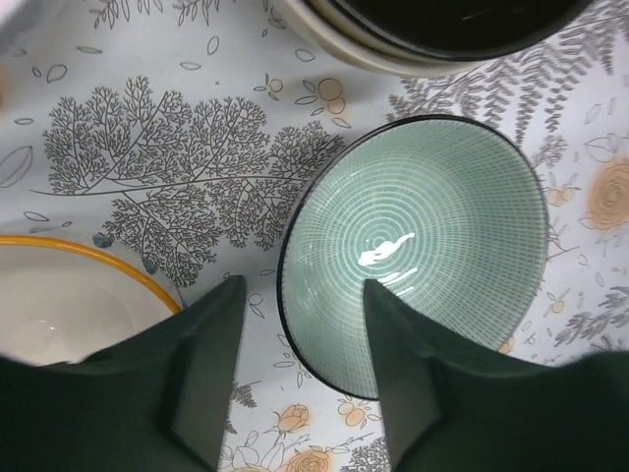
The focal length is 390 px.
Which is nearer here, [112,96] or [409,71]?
[409,71]

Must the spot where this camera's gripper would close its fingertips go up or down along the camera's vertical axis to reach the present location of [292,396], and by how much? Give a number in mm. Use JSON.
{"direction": "down", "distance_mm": 69}

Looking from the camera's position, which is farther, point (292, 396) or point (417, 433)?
point (292, 396)

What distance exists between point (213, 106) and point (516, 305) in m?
0.153

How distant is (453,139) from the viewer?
5.48 inches

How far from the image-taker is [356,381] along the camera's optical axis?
154 millimetres

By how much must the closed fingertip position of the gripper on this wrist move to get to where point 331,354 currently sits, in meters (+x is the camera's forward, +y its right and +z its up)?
(0.006, 0.011, -0.028)

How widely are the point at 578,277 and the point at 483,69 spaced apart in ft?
0.502

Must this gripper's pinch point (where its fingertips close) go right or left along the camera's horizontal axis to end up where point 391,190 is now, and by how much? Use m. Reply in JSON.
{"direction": "right", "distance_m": 0.043}

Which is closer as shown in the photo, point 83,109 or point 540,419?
point 540,419

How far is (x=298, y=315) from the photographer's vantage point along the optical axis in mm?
146

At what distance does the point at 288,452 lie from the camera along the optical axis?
225 mm

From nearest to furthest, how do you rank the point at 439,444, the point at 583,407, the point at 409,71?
the point at 583,407 → the point at 439,444 → the point at 409,71

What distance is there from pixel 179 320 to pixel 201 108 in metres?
0.098

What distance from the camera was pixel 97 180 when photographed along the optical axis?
0.516 ft

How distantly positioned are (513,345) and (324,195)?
0.554 feet

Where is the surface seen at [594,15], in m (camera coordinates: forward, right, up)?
(0.196, 0.148, 0.115)

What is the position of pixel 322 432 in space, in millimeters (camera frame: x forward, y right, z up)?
(227, 10, -114)

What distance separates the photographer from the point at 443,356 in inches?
2.92

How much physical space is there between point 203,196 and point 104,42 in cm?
6.9

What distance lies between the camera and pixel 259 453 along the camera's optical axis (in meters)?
0.219

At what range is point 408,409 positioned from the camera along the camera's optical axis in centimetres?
8.1

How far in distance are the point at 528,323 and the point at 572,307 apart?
0.117 ft

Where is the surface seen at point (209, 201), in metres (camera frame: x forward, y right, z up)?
(0.172, -0.043, 0.017)

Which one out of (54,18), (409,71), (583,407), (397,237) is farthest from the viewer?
(397,237)

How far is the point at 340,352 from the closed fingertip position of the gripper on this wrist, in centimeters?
3.5

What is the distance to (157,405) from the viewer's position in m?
0.062
